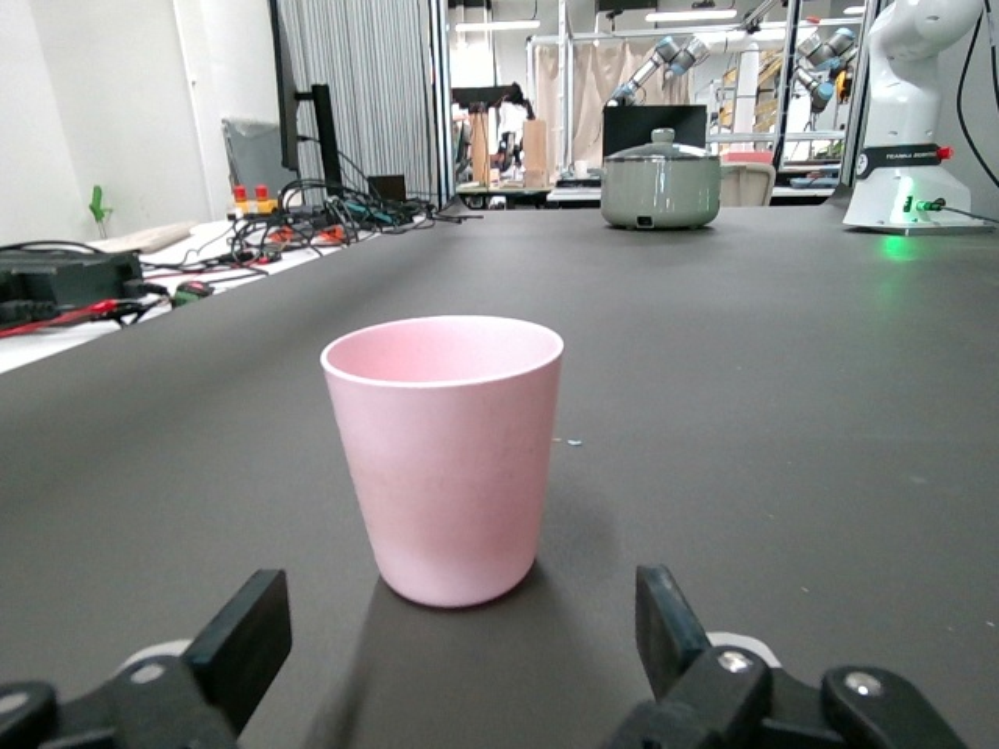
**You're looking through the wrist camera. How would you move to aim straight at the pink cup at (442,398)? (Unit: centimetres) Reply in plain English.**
0.6 cm to the left and 5.8 cm up to line up with the pink cup.

